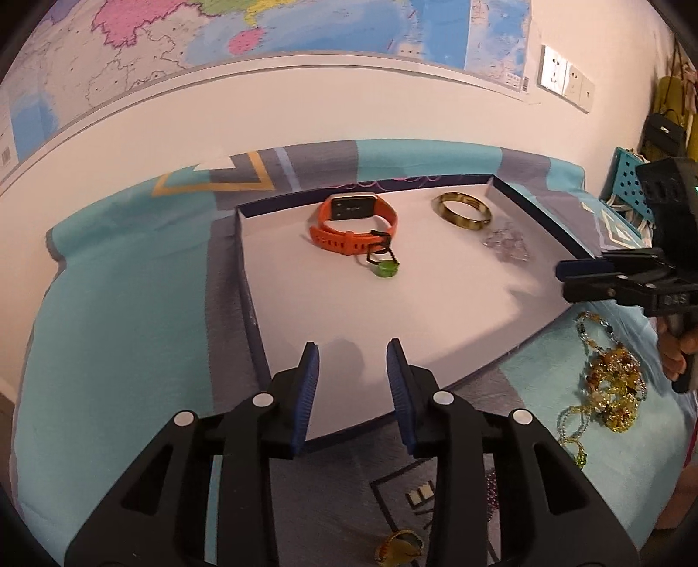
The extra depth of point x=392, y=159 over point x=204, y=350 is 159 millimetres.
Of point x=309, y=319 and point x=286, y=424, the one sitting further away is point x=309, y=319.
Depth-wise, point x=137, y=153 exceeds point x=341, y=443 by 90 millimetres.
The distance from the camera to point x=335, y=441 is 105 millimetres.
